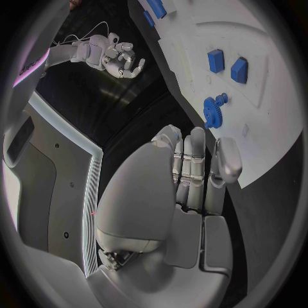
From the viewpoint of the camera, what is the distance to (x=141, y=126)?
1.12 metres

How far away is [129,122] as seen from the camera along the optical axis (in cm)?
124.8

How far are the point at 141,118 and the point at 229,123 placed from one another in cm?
115.9

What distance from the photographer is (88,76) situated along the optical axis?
666 millimetres

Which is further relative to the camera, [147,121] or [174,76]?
[147,121]

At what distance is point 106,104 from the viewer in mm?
1001

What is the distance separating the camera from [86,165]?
3.830 ft

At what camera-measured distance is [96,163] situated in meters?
1.34

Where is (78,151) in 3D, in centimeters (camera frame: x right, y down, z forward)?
(-123.1, -2.9, 106.1)

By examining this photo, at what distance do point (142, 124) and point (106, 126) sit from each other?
0.64 meters

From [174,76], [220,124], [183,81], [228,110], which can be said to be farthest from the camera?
[174,76]

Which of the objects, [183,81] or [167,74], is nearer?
[183,81]

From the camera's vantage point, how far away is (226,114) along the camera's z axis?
0.12 meters

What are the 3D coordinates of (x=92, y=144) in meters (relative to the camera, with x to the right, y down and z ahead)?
(-1.130, -0.146, 1.316)

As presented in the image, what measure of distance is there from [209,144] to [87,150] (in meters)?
1.66

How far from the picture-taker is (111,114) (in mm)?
1108

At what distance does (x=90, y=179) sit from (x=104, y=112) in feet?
2.98
